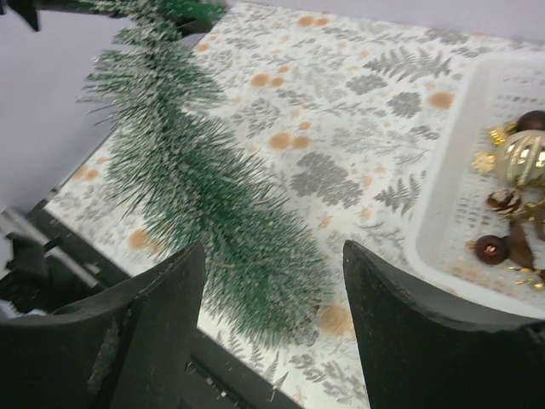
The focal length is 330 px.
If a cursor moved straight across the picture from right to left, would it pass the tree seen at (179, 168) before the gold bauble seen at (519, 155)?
No

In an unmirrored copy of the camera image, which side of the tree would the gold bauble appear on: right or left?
Right

